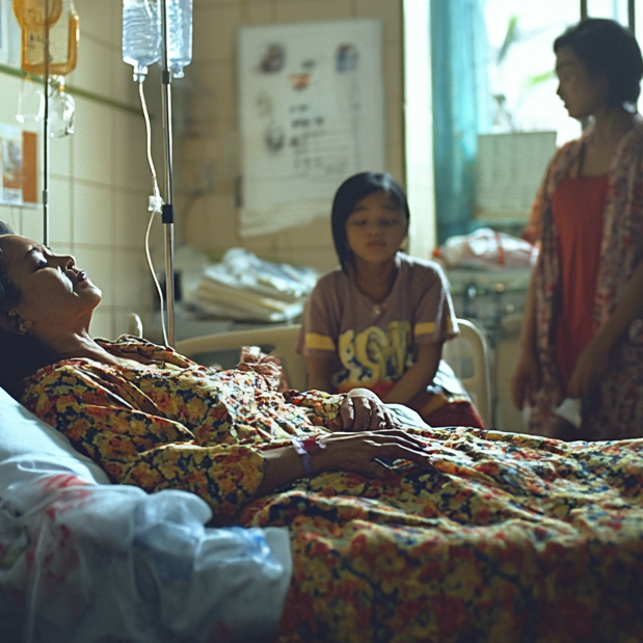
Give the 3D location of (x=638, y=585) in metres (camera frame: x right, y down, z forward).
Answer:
(0.40, 0.33, 1.39)

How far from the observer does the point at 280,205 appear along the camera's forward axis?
3.98m

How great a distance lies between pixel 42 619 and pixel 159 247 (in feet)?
8.19

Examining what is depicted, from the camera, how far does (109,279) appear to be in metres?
3.49

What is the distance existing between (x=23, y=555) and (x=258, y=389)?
772 mm

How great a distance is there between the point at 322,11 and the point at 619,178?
1.59 m

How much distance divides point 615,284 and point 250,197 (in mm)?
1657

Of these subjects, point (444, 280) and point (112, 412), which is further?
point (444, 280)

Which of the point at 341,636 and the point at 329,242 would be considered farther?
the point at 329,242

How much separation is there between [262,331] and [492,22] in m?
2.61

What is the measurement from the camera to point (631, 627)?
4.54 feet

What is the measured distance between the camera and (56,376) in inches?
72.0

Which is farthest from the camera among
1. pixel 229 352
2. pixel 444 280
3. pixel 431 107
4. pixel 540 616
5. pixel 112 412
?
pixel 431 107

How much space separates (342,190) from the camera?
2.76 m

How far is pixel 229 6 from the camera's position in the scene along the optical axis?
400cm

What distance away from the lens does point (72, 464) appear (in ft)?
5.25

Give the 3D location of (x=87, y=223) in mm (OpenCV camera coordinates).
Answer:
(-725, -303, 3356)

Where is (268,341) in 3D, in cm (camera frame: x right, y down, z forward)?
(-14, 5, 295)

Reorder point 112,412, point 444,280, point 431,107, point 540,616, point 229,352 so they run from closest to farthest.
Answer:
point 540,616 → point 112,412 → point 444,280 → point 229,352 → point 431,107

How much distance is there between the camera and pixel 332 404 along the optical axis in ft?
7.13

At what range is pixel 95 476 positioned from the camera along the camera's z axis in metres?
1.69

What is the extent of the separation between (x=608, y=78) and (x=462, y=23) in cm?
199

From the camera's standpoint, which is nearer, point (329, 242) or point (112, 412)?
point (112, 412)
